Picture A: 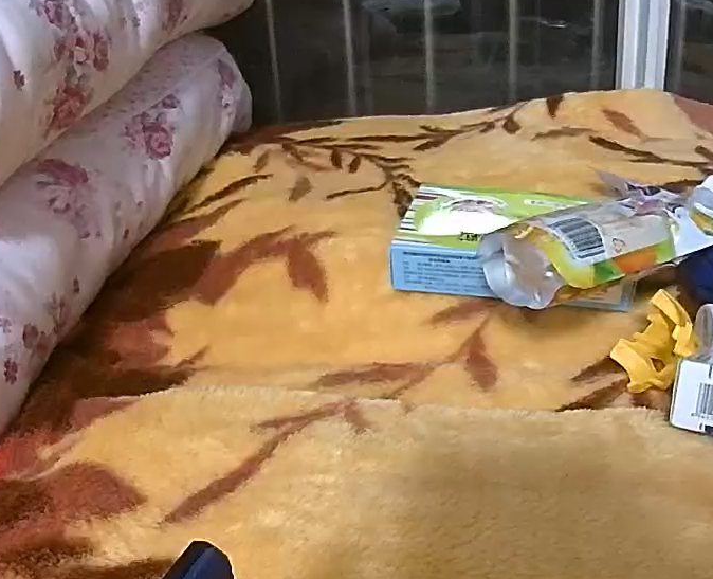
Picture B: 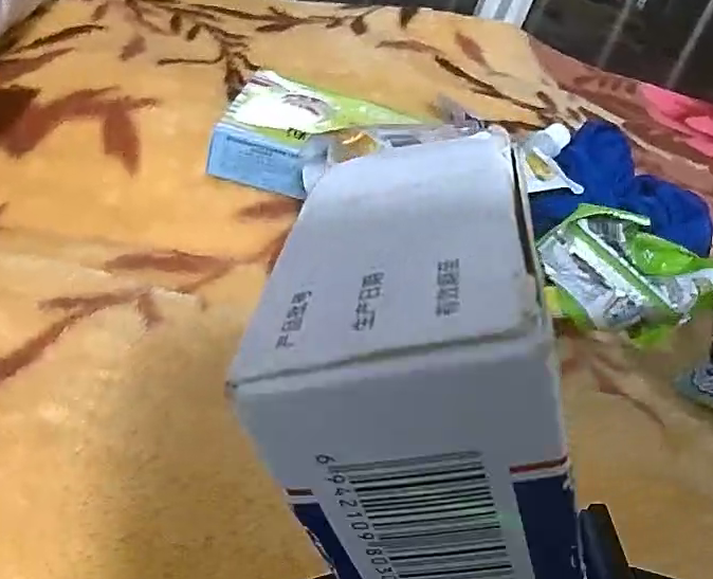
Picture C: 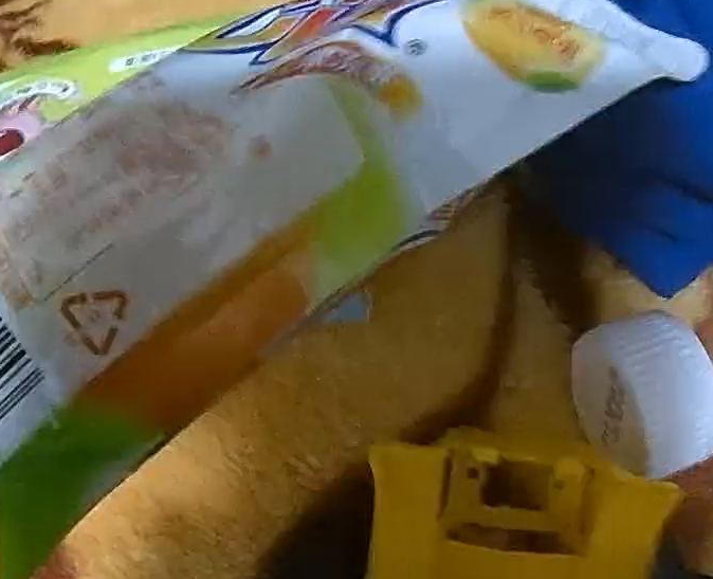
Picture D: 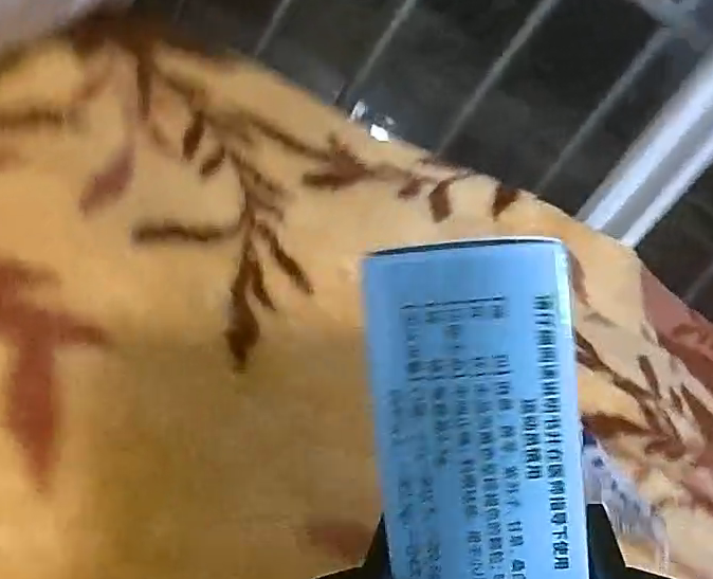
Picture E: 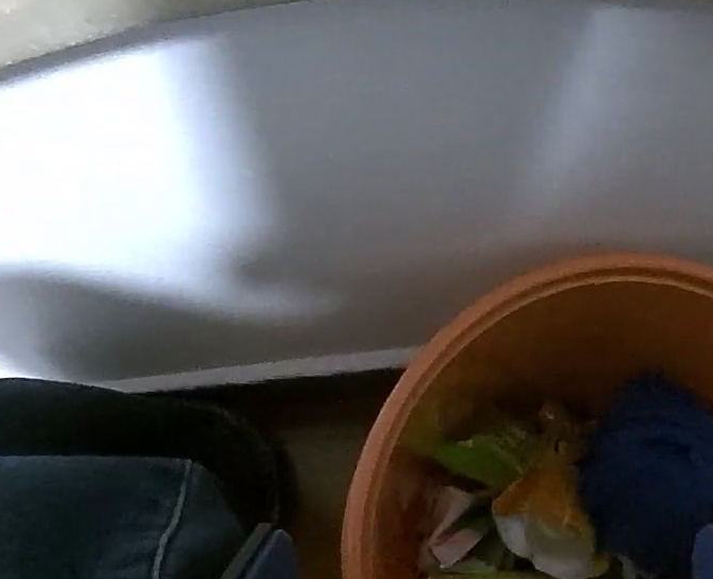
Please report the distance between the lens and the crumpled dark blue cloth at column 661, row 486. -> 11.4 inches.
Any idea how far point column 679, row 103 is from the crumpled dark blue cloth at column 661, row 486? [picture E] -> 8.0 inches.
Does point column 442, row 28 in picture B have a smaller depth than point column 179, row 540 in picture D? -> No.
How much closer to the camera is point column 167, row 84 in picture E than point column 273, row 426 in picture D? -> 3.4 inches.
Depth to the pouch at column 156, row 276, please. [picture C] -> 2.6 inches.
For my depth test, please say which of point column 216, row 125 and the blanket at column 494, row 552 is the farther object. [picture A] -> Point column 216, row 125.
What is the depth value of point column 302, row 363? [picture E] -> 16.1 inches.
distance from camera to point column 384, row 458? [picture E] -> 9.1 inches.
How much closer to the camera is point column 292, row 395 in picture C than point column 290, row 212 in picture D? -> 9.0 inches.
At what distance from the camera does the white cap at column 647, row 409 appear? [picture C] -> 3.8 inches.
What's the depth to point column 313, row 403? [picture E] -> 19.3 inches.
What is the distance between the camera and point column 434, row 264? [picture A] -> 14.5 inches.
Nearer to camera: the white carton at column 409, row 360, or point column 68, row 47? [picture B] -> The white carton at column 409, row 360.
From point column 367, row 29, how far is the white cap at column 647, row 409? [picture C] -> 2.9 inches.
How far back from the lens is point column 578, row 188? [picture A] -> 20.0 inches.
